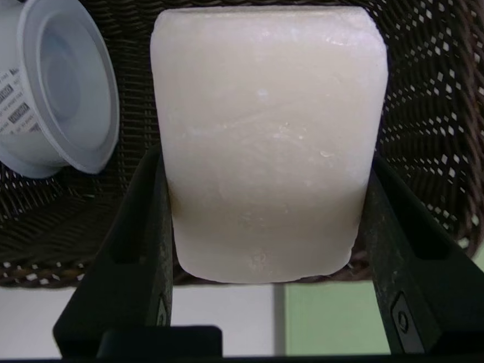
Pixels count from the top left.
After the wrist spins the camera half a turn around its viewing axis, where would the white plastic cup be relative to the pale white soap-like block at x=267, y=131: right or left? Right.
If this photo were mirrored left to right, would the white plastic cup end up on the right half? Yes.
